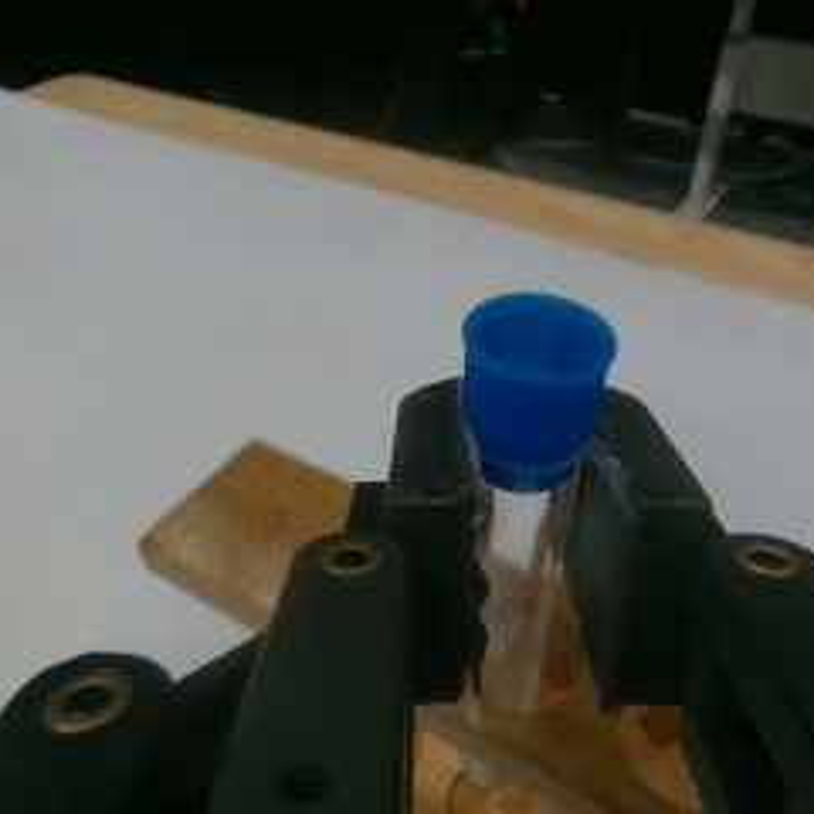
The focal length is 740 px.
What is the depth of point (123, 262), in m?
0.384
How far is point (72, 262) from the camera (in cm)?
38.4
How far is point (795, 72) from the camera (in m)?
1.460
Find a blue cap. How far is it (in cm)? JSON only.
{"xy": [537, 384], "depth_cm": 6.6}
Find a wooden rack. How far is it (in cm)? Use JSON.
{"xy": [235, 524], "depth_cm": 14.7}
